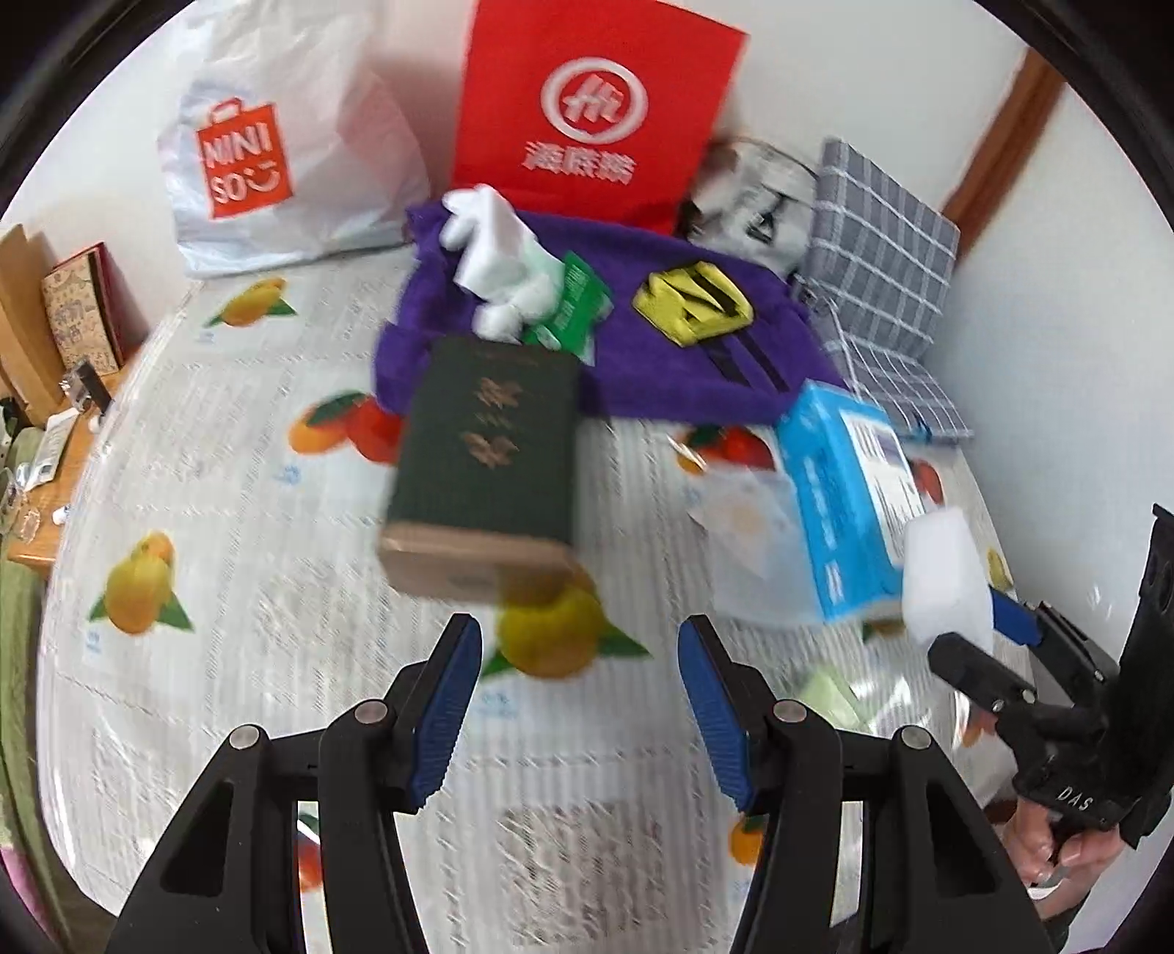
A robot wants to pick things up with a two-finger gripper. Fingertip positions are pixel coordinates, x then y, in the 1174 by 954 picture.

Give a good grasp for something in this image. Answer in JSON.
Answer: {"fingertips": [[640, 286], [721, 346]]}

